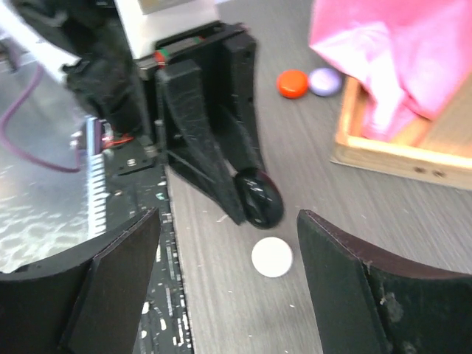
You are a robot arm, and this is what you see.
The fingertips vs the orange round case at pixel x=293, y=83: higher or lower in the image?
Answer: lower
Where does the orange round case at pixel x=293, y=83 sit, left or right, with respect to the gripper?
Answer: right
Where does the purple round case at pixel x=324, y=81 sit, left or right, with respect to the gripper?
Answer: right
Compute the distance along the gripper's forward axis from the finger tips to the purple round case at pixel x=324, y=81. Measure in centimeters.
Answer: roughly 32.1 cm
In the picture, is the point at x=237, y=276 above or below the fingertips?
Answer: below
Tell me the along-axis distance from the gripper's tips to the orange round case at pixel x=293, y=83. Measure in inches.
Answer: roughly 12.9 in
